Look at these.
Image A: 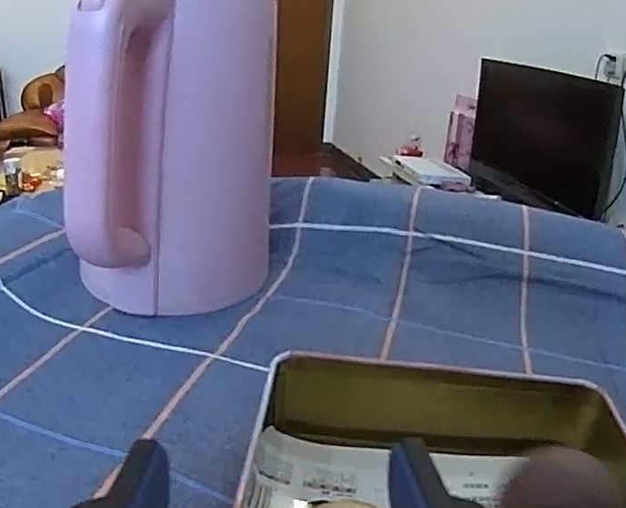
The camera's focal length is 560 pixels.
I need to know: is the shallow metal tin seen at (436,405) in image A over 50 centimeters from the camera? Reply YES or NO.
NO
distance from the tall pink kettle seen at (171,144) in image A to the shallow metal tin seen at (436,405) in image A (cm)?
around 19.8 centimeters
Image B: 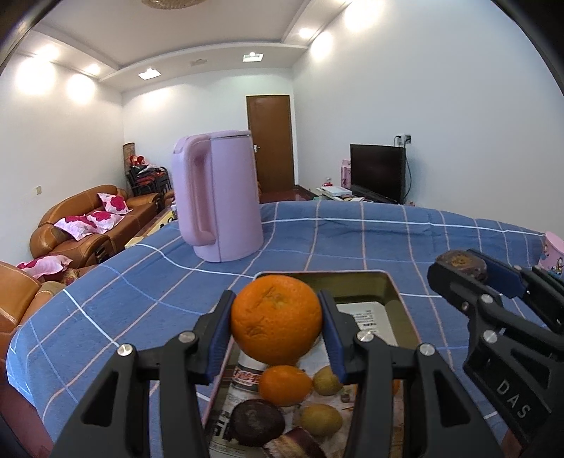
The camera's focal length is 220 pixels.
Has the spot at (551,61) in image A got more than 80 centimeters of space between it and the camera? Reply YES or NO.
YES
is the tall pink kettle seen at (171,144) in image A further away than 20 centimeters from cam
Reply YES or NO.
YES
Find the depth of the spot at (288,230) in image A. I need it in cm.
around 43.9 centimeters
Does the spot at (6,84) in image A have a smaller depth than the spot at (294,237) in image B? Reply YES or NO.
NO
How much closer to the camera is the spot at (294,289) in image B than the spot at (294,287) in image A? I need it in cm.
29.3 centimeters
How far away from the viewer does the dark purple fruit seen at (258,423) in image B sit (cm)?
around 10.1 centimeters
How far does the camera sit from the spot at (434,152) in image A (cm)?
around 277.9 centimeters
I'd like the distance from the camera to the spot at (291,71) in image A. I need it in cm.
around 415.0 centimeters
